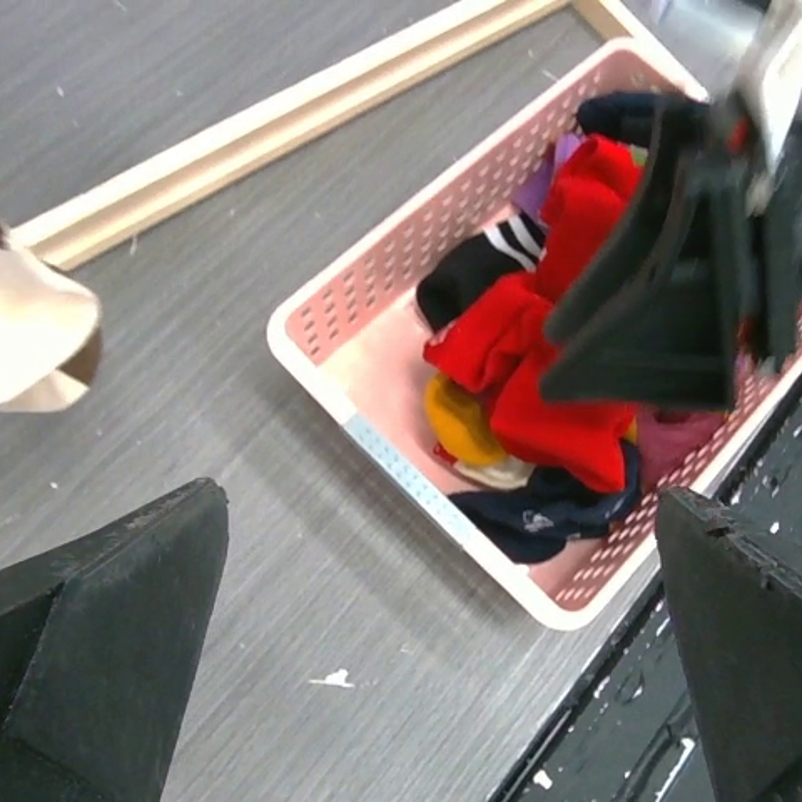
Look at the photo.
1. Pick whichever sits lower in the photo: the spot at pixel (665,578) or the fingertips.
The spot at pixel (665,578)
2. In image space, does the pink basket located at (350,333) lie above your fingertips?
Yes
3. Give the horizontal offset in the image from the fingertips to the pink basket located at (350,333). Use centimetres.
Left 5.7 cm
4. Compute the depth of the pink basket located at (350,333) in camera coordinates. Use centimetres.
42.9 cm
